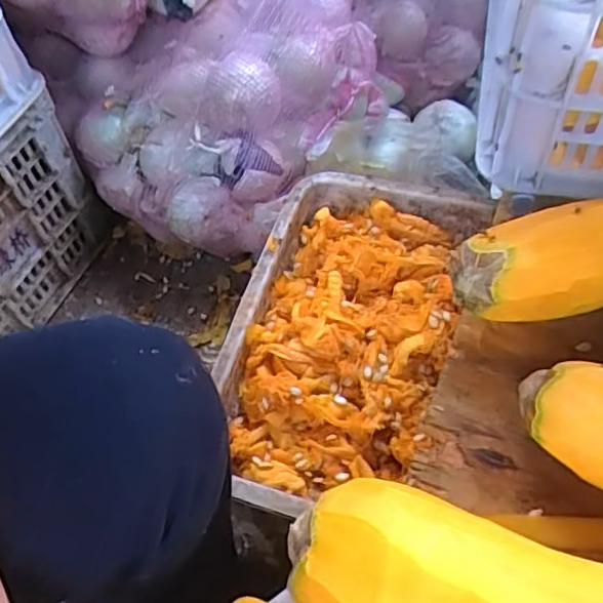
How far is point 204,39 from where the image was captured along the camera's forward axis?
0.918m

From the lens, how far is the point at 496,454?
0.436 meters

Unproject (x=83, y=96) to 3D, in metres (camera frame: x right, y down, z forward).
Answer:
(-0.322, -0.302, 0.917)

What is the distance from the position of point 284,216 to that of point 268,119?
242 mm

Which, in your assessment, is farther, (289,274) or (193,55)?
(193,55)

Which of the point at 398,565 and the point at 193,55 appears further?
the point at 193,55

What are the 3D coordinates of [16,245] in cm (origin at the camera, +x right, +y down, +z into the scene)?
(-38.8, -7.6, 84.8)

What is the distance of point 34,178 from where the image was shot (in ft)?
2.764

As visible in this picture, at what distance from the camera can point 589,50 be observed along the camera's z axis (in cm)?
41.8

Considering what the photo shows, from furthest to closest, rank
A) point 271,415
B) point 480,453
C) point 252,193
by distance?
point 252,193, point 271,415, point 480,453

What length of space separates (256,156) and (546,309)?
514 millimetres

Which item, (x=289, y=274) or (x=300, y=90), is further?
(x=300, y=90)

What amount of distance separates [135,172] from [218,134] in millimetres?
149

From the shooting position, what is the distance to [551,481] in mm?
413

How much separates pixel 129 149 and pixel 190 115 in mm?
104

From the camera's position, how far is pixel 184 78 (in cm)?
90.6

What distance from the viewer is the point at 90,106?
911 mm

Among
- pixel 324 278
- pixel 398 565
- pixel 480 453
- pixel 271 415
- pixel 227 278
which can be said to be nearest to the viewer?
pixel 398 565

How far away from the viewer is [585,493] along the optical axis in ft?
1.329

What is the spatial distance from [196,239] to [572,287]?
1.897 feet

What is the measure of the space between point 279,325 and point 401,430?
16.2cm

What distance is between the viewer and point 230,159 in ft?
2.783

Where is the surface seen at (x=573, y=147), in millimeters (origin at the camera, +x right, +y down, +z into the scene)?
(218, -124, 498)
